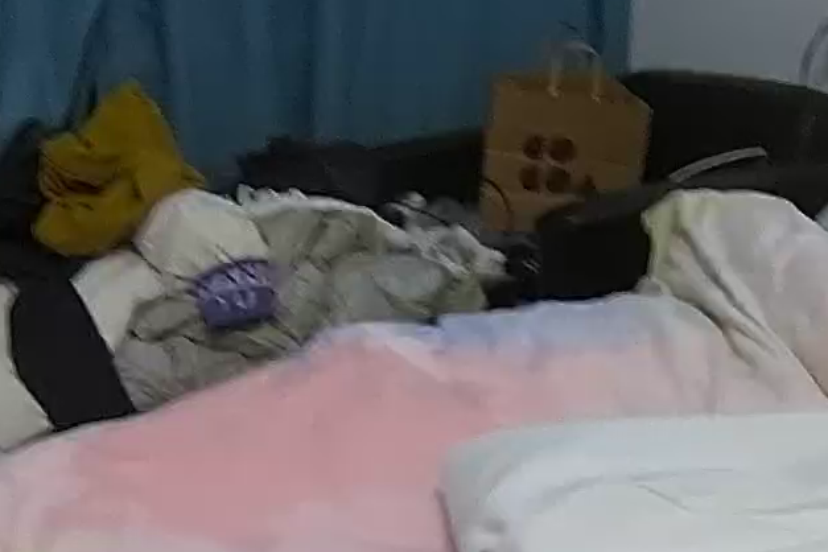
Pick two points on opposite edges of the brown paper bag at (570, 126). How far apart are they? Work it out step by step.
Real size ≈ 31.4 cm
Opposite edges: (484, 163), (636, 99)
Size in pixels = √((636 - 484)² + (163 - 99)²) = 165 px
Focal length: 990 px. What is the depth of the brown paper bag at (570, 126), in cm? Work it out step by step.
Depth = focal length · real size / size in pixels = 990 · 31.4 / 165 = 188.4 cm
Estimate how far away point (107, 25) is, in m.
1.563
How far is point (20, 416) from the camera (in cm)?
112.1
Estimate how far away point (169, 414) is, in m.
0.730
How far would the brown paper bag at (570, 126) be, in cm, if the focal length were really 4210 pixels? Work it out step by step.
Depth = focal length · real size / size in pixels = 4210 · 31.4 / 165 = 801.2 cm
